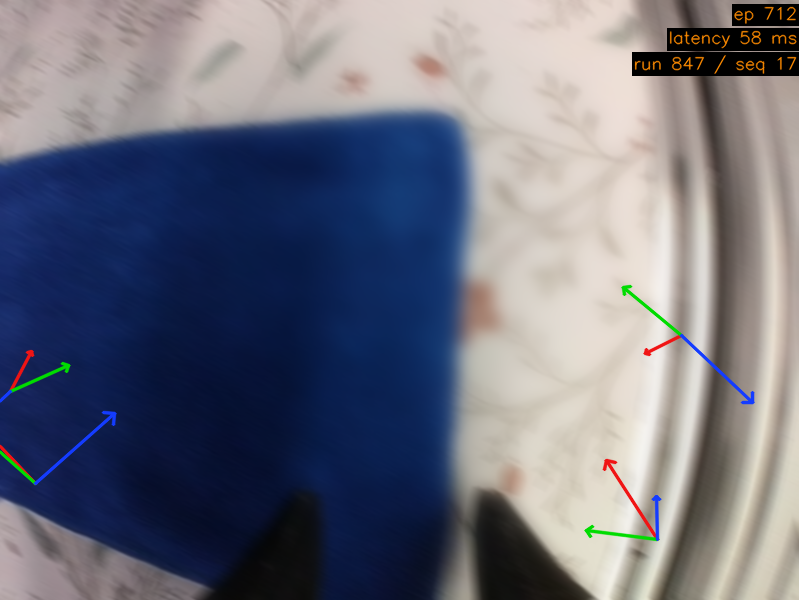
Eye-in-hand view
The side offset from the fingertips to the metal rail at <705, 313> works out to 10.9 centimetres to the right.
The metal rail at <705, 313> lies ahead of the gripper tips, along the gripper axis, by 4.7 centimetres.
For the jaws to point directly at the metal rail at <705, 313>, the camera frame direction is up.
